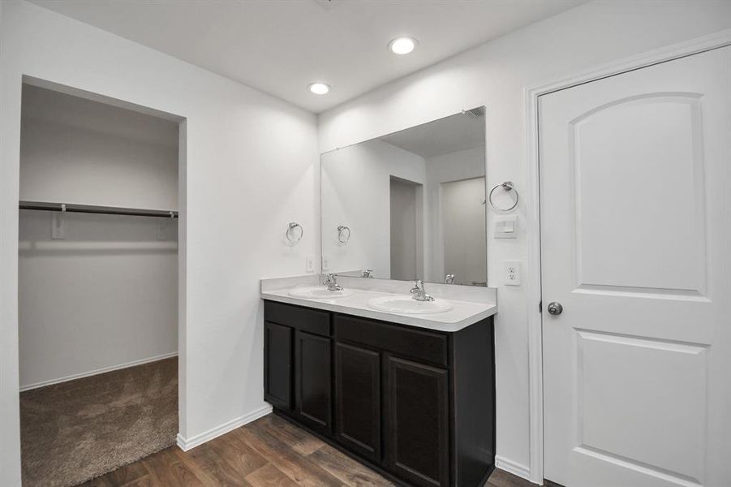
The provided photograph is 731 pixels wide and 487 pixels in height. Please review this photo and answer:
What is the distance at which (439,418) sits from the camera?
1553 mm

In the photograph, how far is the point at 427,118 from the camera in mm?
2215

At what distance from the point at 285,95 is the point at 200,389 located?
224 cm

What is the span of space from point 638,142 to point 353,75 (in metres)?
1.74

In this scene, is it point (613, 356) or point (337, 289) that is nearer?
point (613, 356)

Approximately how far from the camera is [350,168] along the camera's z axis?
2758 mm

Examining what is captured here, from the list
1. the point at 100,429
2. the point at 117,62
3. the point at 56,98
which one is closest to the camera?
the point at 117,62

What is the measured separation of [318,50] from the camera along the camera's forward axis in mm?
2045

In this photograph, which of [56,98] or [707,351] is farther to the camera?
[56,98]

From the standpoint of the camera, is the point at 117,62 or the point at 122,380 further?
the point at 122,380

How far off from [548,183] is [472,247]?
55 cm

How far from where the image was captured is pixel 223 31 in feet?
6.07

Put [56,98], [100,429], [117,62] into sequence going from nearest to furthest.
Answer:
[117,62] < [100,429] < [56,98]

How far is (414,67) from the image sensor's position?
7.29ft

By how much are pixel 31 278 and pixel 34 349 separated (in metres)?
0.62

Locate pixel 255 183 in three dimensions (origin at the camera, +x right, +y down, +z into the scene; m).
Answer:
(-0.84, -0.46, 2.51)

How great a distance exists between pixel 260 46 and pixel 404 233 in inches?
59.3

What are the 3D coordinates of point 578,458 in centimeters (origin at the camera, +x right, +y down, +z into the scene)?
(107, 107, 164)

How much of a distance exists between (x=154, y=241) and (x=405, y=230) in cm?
288

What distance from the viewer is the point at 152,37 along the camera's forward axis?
1.90m

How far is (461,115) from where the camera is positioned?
2.06 meters

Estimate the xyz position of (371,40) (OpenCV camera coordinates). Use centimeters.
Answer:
(3, -120, 194)

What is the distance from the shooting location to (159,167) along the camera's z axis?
3641 mm
